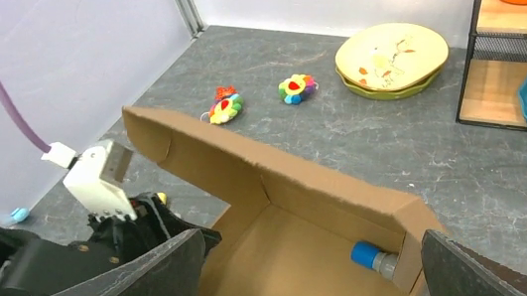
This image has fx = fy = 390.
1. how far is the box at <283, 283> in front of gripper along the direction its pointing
5.8 inches
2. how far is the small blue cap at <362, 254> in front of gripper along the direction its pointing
6.2 inches
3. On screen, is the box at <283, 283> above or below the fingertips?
below
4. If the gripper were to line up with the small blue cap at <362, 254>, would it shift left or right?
right
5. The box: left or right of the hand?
left
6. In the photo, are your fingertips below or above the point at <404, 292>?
above
